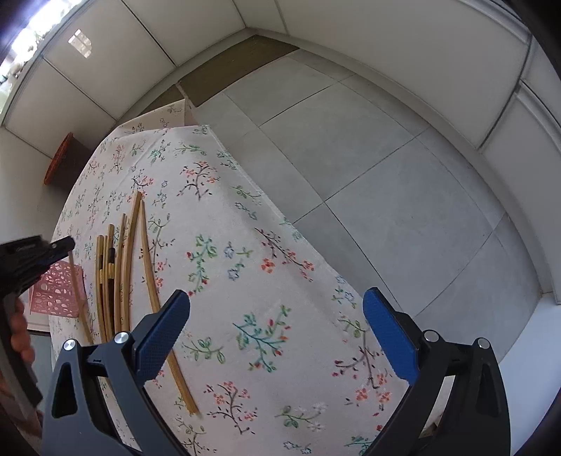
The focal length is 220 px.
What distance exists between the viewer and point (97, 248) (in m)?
0.23

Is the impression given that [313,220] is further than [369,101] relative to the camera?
No

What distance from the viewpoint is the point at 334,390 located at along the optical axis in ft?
0.38

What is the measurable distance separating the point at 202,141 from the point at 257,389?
281mm

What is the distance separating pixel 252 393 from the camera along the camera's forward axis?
13.1 cm

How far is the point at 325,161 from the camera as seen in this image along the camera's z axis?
0.46 m

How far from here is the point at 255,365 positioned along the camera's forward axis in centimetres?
13.8

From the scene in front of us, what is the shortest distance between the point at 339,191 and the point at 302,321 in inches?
13.67

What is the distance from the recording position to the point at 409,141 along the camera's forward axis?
0.41 meters

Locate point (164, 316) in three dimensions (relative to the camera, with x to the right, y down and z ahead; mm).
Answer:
(-51, 38, 84)

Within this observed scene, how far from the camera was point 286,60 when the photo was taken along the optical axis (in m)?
0.62

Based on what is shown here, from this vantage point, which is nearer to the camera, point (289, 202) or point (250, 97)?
point (289, 202)

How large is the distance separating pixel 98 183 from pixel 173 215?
24.3 cm

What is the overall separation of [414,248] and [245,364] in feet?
1.21

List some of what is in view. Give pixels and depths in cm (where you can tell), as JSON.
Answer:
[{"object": "grey tiled floor", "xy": [386, 158], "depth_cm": 42.1}, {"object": "pink basket", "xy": [58, 293]}, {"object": "loose chopsticks", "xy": [126, 267], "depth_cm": 19.9}]

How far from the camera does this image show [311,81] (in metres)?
0.55

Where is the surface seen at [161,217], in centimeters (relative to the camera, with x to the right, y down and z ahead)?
(-12.2, -1.5, 20.5)

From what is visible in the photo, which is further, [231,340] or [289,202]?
[289,202]
